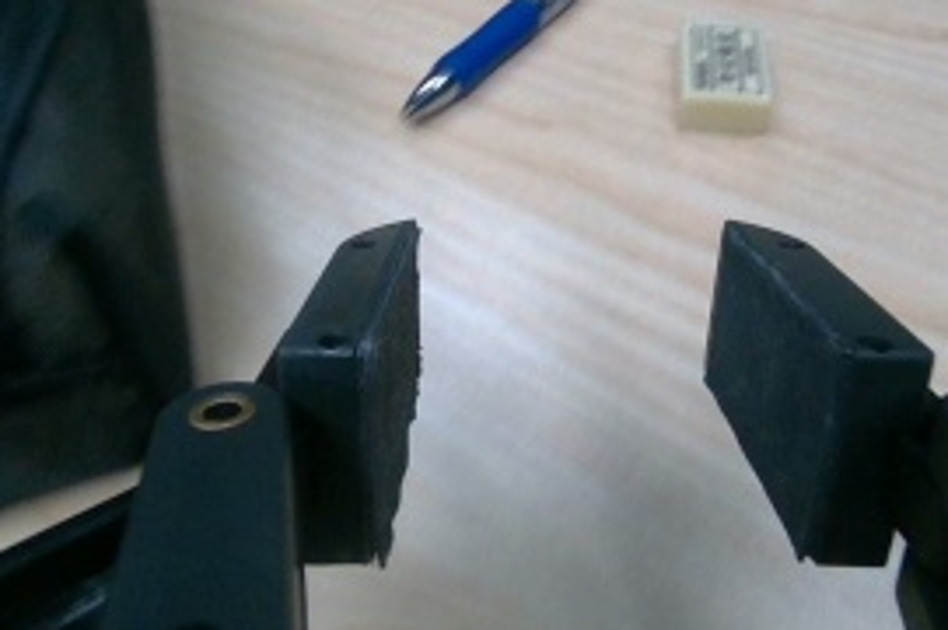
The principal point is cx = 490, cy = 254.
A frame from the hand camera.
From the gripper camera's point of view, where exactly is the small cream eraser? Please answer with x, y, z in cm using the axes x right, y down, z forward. 6.2, -5.4, 20.2
